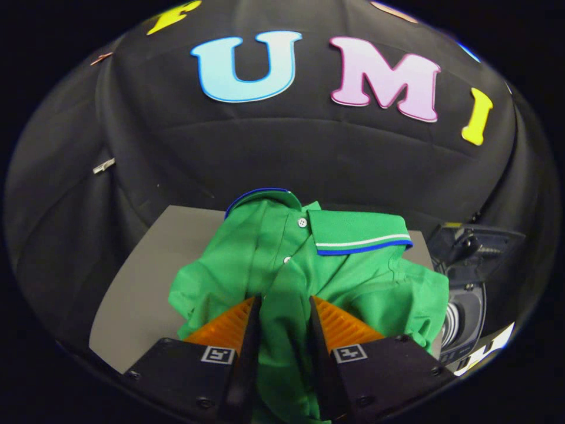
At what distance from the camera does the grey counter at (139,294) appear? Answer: 0.162 meters
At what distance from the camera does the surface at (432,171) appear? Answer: 0.551 meters
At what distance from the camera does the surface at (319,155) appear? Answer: 0.591 meters
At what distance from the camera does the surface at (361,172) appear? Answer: 0.616 meters
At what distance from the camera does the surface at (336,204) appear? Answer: 0.732 meters
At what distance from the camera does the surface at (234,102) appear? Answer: 0.476 meters
